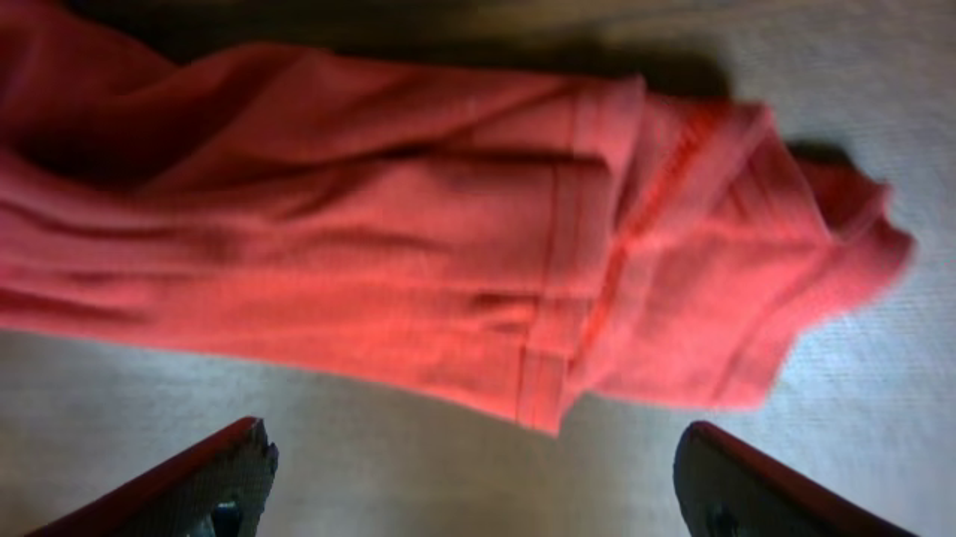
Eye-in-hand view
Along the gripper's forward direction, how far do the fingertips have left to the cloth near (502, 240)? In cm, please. ~4.5 cm
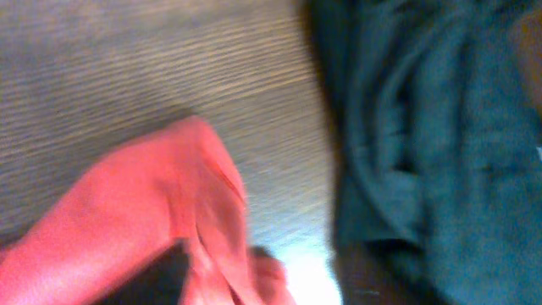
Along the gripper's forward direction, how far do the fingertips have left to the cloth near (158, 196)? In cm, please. ~3.5 cm
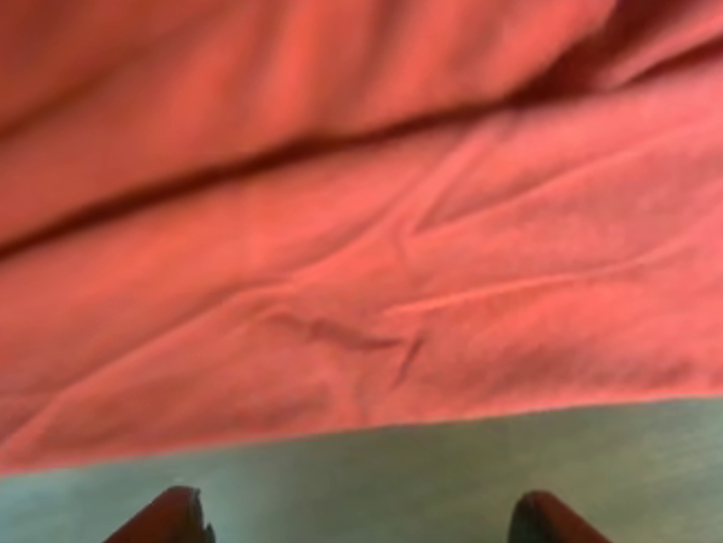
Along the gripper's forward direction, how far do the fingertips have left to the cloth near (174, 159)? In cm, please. ~14.8 cm
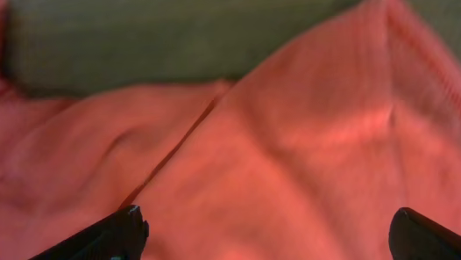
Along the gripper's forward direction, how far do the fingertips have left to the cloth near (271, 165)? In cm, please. ~7.4 cm
